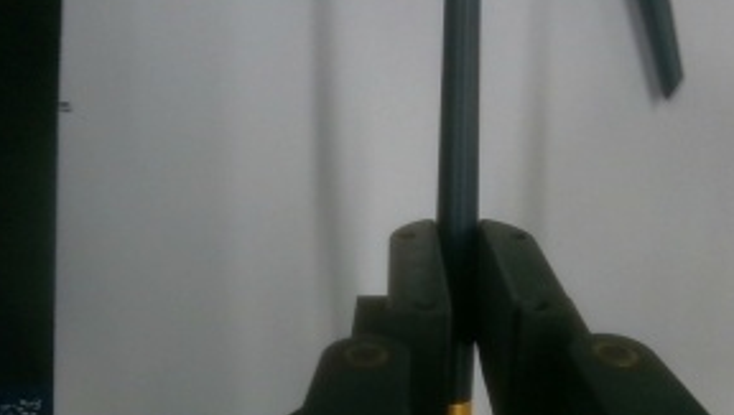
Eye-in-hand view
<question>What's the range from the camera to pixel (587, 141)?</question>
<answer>Roughly 17.5 cm</answer>
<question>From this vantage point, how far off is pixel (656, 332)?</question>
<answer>Roughly 17.7 cm</answer>
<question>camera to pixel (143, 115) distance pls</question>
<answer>Roughly 16.5 cm</answer>
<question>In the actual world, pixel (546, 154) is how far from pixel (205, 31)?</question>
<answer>Roughly 11.0 cm</answer>
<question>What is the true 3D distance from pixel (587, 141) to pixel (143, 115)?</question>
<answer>Roughly 13.6 cm</answer>
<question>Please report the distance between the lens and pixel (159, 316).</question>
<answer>Roughly 16.5 cm</answer>
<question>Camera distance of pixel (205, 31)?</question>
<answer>Roughly 16.7 cm</answer>
